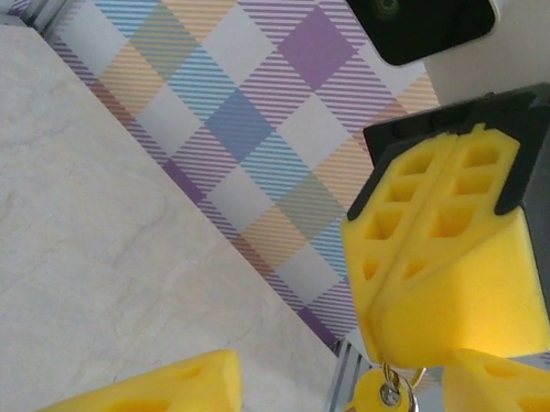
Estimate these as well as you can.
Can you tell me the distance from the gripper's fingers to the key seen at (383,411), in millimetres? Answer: The fingertips are 21 mm from the key seen at (383,411).
